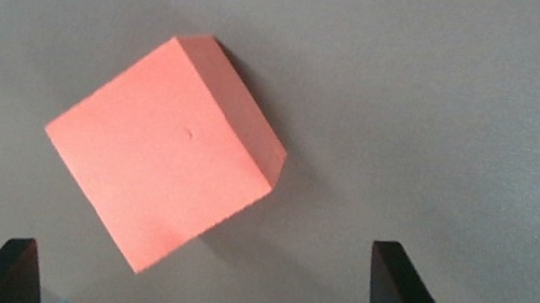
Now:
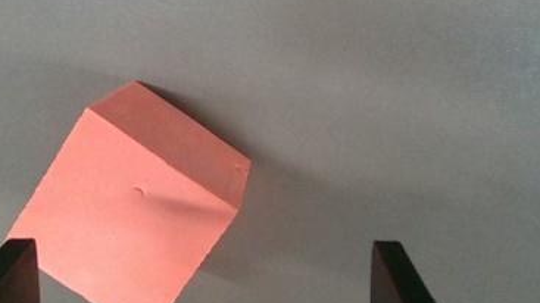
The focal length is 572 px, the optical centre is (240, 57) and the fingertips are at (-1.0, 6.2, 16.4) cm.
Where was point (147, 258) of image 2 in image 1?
[170, 197]
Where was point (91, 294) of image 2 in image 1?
[102, 208]
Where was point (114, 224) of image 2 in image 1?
[152, 152]
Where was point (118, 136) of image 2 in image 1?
[191, 74]
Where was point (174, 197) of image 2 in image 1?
[218, 152]
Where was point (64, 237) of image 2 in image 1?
[100, 146]
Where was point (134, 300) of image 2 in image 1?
[139, 231]
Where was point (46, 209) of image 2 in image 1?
[96, 114]
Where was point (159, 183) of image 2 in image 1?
[211, 133]
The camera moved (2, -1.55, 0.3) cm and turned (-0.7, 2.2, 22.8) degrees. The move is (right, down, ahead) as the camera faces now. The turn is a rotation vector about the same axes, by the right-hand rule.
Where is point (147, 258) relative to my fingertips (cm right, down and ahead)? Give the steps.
Same point in image 1: (170, 197)
Lens distortion: small
With the camera's turn undone = (170, 197) rotated by (0.7, -2.2, -22.8) degrees = (207, 211)
Shift in x = 207 - 147 = 60 px
Pixels from centre = 207 - 240 = -33 px
Depth = (focal length × move right - pixels from centre × move ahead) / shift = (572 × 2 - (-33) × 0.3) / 60 = (1144 - (-9.9)) / 60 = 1153.9 / 60 = 19.2 cm
Right of the camera = (x - centre x) × depth / focal length = (147 - 240) × 19.2 / 572 = -3.1 cm
Down from the camera = (y - centre y) × depth / focal length = (258 - 57) × 19.2 / 572 = 6.7 cm
From the fingertips = (right, down, depth) - fingertips = (-3.1, 6.7, 19.2) - (-1.0, 6.2, 16.4) = (-2.1, 0.5, 2.8) cm
Between the fingers? no
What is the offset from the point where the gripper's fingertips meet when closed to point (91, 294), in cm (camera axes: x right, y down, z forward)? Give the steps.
Same point in image 1: (102, 208)
Lens distortion: small
With the camera's turn undone = (102, 208) rotated by (0.7, -2.2, -22.8) degrees = (148, 248)
Shift in x = 148 - 91 = 57 px
Pixels from centre = 148 - 240 = -92 px
Depth = (focal length × move right - pixels from centre × move ahead) / shift = (572 × 2 - (-92) × 0.3) / 57 = (1144 - (-27.6)) / 57 = 1171.6 / 57 = 20.6 cm
Right of the camera = (x - centre x) × depth / focal length = (91 - 240) × 20.6 / 572 = -5.4 cm
Down from the camera = (y - centre y) × depth / focal length = (294 - 57) × 20.6 / 572 = 8.5 cm
From the fingertips = (right, down, depth) - fingertips = (-5.4, 8.5, 20.6) - (-1.0, 6.2, 16.4) = (-4.4, 2.3, 4.2) cm
Between the fingers? no
